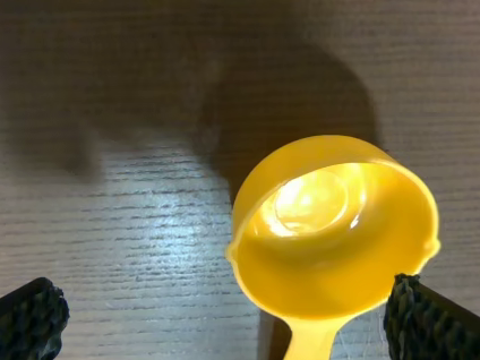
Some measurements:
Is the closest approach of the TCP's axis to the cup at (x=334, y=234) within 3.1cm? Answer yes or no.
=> no
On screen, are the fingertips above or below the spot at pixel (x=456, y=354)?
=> Above.
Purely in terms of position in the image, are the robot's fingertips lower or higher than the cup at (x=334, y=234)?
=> Lower.
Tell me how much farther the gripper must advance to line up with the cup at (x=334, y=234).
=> Approximately 4.8cm.
